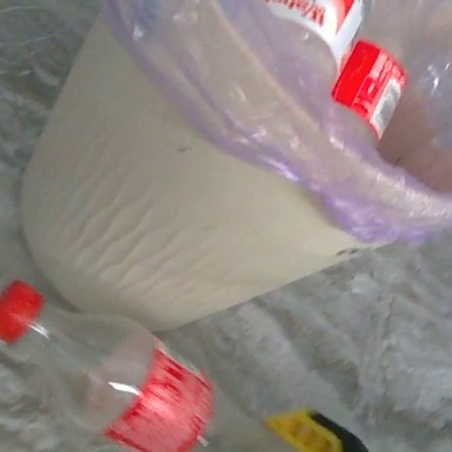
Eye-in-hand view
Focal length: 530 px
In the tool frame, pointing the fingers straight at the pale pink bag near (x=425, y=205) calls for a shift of 8 cm to the right and 4 cm down.
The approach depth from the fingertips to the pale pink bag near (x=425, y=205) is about 14 cm.
